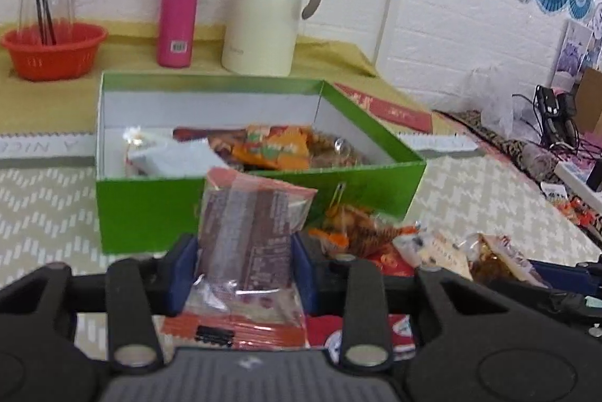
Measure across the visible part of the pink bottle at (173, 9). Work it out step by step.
Physical size: about 6.4 cm
Opposite edges: (159, 8), (196, 13)
Size in pixels = sqrt((196 - 159)^2 + (13 - 8)^2) = 37 px
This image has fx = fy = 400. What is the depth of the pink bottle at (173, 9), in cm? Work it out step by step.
Depth = focal length * physical size / size in pixels = 400 * 6.4 / 37 = 69.2 cm
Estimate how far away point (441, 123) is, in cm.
63.4
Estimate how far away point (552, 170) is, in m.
0.741
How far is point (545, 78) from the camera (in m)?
1.123
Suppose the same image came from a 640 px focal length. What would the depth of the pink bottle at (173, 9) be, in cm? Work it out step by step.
Depth = focal length * physical size / size in pixels = 640 * 6.4 / 37 = 110.7 cm
